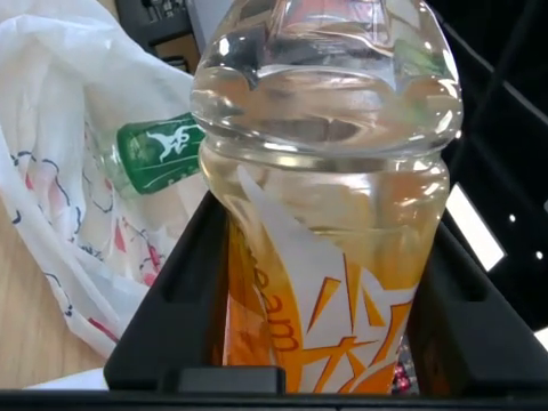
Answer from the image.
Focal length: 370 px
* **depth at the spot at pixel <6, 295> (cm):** 17.6
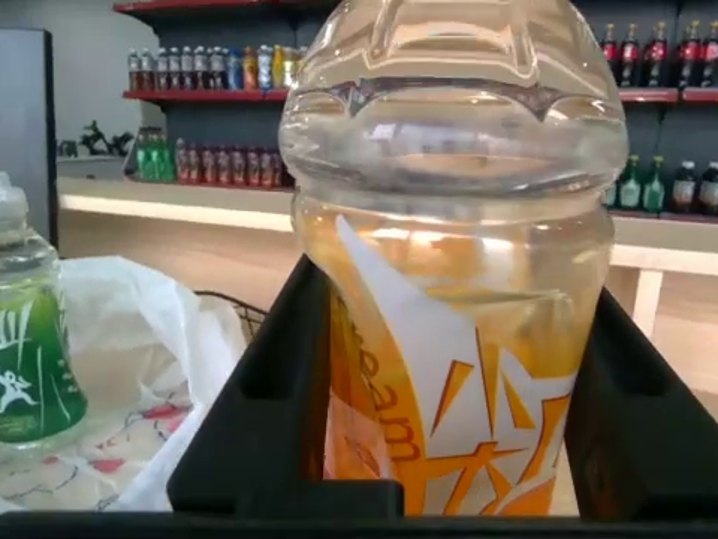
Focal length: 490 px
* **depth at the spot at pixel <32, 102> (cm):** 66.0
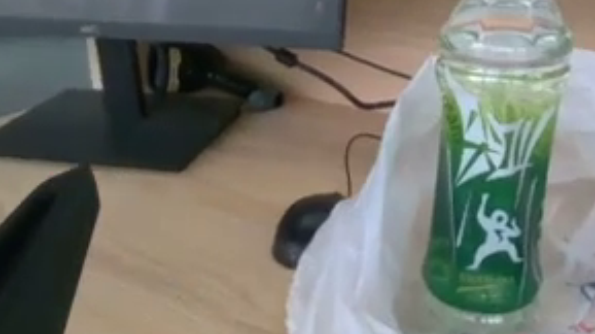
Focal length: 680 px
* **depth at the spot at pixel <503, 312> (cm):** 39.1
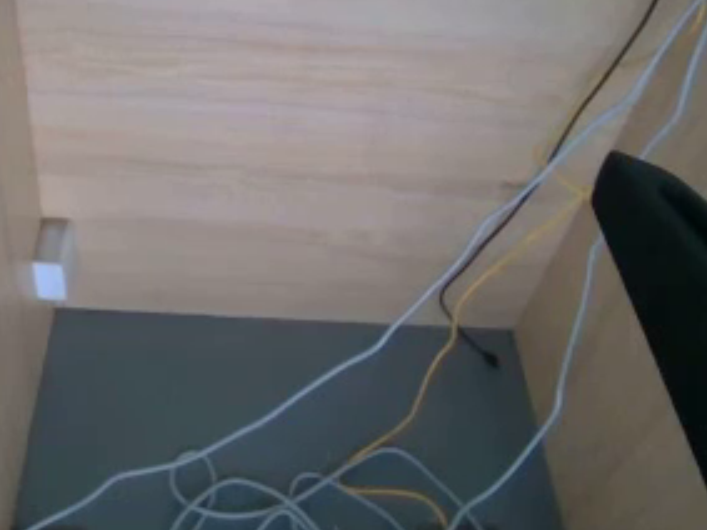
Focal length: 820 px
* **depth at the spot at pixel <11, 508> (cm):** 107.2
